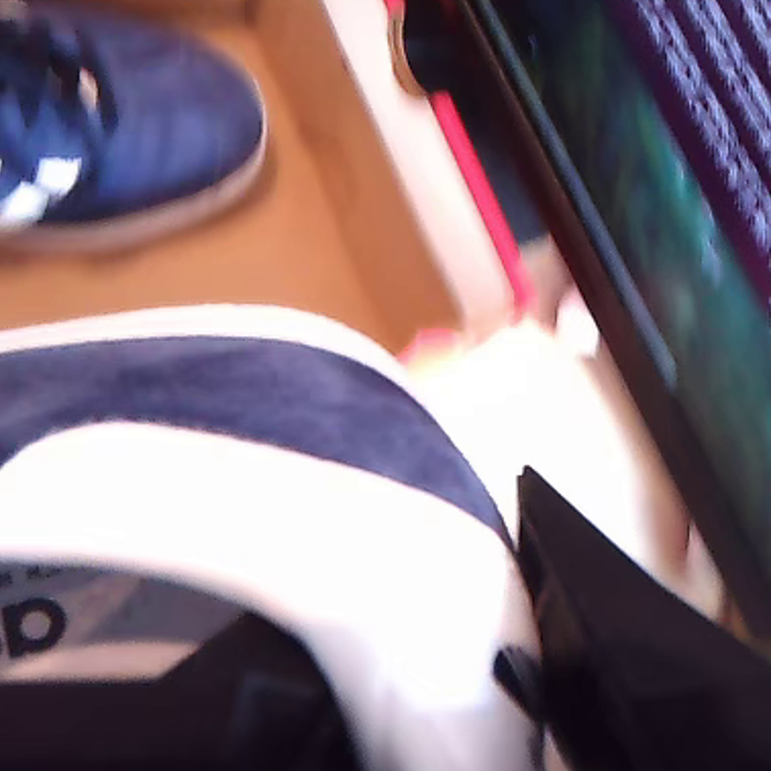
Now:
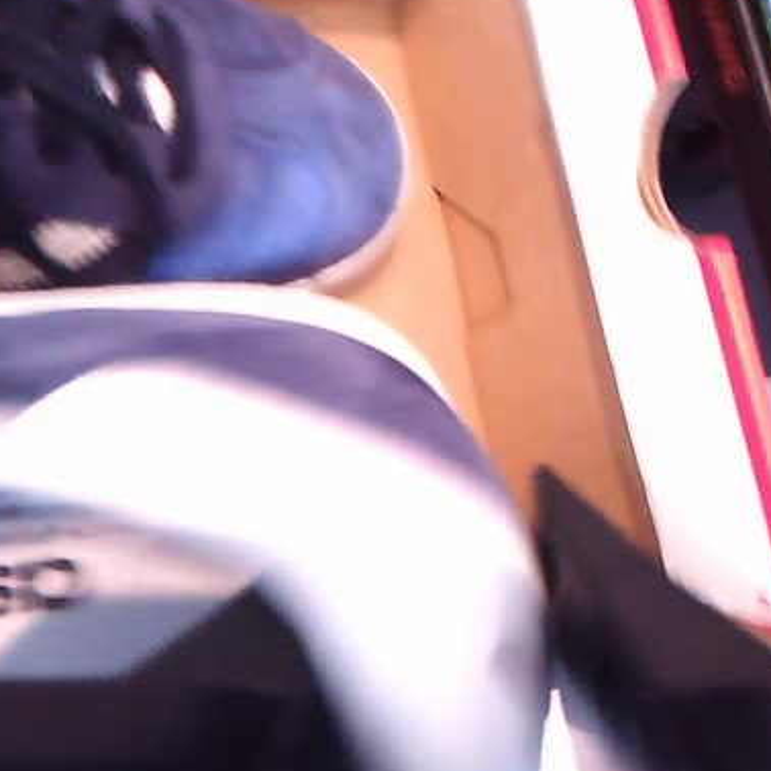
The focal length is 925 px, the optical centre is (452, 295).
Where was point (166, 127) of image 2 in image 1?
[96, 99]
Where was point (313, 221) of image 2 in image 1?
[205, 148]
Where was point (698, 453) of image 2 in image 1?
[470, 240]
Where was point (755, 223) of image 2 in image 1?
[476, 91]
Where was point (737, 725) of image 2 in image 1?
on the gripper
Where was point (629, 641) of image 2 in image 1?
on the gripper
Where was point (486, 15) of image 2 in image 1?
out of view
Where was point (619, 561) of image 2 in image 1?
on the gripper
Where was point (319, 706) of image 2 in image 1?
on the gripper
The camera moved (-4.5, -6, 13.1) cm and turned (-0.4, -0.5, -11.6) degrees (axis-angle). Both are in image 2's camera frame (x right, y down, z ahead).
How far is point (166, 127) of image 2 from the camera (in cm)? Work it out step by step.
Same point in image 1: (96, 99)
Lens distortion: small
Corrected for the turn = (96, 99) rotated by (0.4, 0.5, 11.6) degrees = (152, 26)
Shift in y = 26 - 127 = -101 px
Pixels from centre = 26 - 295 = -269 px
Depth = (focal length · move down - pixels from centre · move ahead) / shift = (925 · (-6) - (-269) · 13.1) / (-101) = (-5550 - (-3523.9)) / (-101) = -2026.1 / (-101) = 20.1 cm
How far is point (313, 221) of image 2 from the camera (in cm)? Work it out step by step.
Same point in image 1: (205, 148)
Lens distortion: small
Corrected for the turn = (205, 148) rotated by (0.4, 0.5, 11.6) degrees = (248, 96)
Shift in y = 96 - 221 = -125 px
Pixels from centre = 96 - 295 = -199 px
Depth = (focal length · move down - pixels from centre · move ahead) / shift = (925 · (-6) - (-199) · 13.1) / (-125) = (-5550 - (-2606.9)) / (-125) = -2943.1 / (-125) = 23.5 cm
